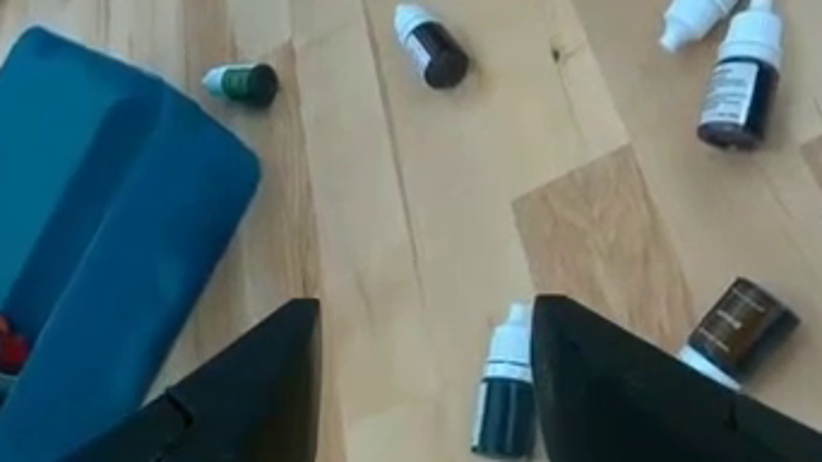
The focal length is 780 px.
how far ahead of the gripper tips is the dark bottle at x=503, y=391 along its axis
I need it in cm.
roughly 10.7 cm
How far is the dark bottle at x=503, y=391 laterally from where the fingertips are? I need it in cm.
3.3 cm to the right
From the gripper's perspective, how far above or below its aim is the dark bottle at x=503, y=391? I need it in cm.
8.0 cm down
